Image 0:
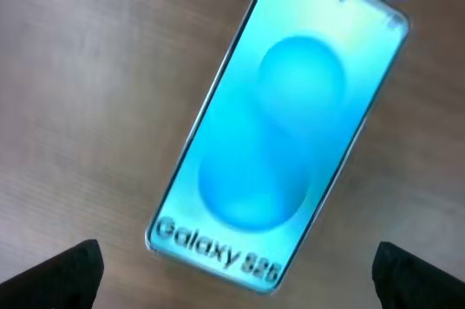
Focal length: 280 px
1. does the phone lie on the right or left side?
right
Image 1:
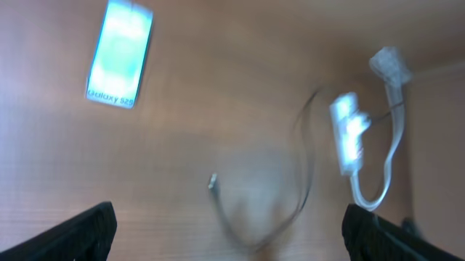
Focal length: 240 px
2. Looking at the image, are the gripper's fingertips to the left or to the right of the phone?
right
